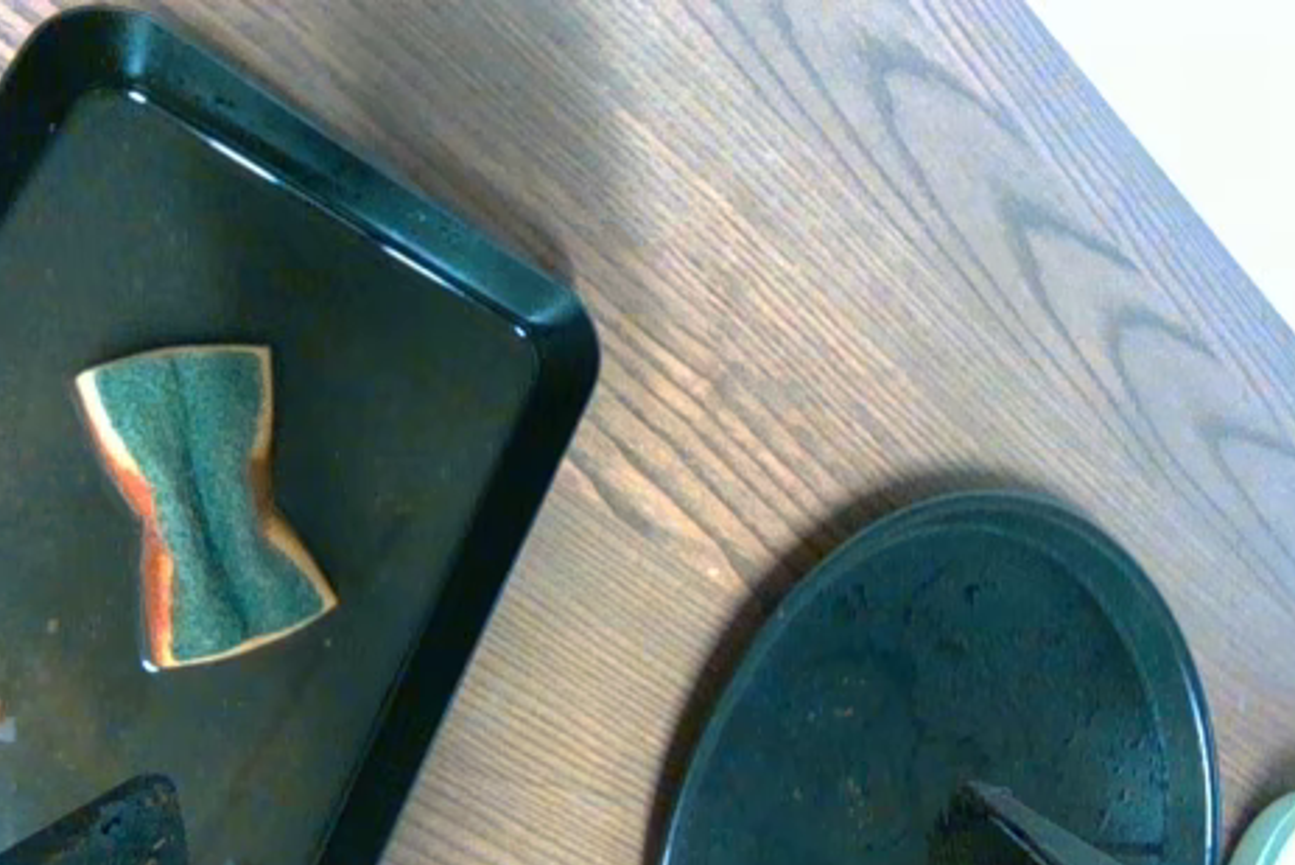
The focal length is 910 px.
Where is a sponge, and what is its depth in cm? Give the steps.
Pixel: (177, 404)
Opposite edges: (169, 350), (246, 651)
Span in the image = √((246 − 169)² + (651 − 350)²) = 311 px
Real span ≈ 9.1 cm
Depth = focal length × real span / span in the image = 910 × 9.1 / 311 = 26.6 cm
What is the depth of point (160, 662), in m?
0.27
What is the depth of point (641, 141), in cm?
36.3
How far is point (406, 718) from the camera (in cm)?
30.2
